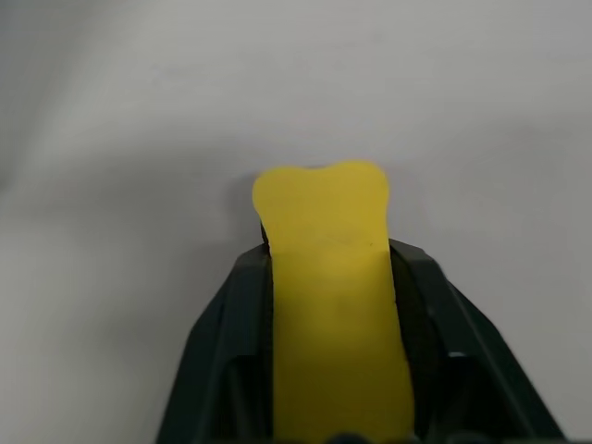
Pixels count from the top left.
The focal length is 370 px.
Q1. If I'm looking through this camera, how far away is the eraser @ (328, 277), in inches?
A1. 3.3

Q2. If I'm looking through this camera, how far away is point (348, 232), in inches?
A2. 3.5

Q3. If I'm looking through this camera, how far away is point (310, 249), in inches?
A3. 3.4

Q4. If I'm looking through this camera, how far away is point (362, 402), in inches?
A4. 2.8

